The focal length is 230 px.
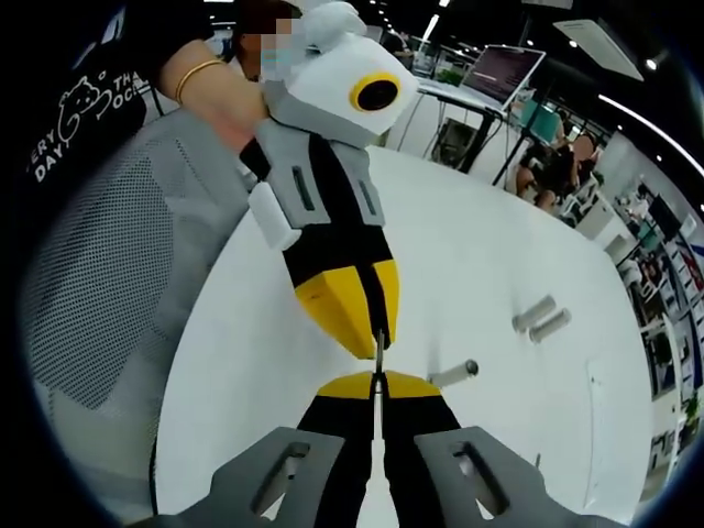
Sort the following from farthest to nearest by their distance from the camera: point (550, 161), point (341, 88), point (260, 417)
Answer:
point (550, 161)
point (260, 417)
point (341, 88)

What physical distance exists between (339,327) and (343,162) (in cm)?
9.6

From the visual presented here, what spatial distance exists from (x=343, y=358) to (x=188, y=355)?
14.9cm

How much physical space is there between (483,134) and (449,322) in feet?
2.416

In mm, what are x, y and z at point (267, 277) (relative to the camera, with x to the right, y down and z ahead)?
(-103, 10, 226)

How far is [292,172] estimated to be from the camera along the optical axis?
0.319 ft

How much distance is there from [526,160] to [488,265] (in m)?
2.291

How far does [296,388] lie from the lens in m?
0.170

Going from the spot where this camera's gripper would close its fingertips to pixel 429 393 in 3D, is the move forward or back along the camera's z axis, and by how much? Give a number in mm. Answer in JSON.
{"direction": "back", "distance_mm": 45}

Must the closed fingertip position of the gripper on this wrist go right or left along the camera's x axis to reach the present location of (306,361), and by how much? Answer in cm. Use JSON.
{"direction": "left", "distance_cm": 5.7}

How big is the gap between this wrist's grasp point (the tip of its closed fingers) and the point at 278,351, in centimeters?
10.2

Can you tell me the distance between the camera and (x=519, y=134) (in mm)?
1394

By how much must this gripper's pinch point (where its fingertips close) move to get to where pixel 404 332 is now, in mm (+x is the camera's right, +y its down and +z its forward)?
(32, 3, 99)

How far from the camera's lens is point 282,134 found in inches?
3.84

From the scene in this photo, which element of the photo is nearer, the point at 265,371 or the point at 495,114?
the point at 265,371

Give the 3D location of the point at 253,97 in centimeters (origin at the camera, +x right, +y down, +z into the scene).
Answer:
(-6.3, -9.4, 9.1)

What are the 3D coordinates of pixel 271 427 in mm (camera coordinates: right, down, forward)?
(-78, 129, 144)

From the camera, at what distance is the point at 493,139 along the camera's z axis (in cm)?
157.7

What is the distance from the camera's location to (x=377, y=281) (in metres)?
0.119

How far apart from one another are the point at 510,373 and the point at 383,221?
9.13 inches

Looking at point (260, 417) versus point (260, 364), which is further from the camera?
point (260, 364)

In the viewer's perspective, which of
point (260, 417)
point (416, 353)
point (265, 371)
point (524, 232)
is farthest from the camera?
point (524, 232)

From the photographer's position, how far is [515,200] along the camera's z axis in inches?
19.31

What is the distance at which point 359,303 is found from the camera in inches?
4.04

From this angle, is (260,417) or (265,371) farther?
(265,371)

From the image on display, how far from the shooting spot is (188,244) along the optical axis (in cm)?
21.5
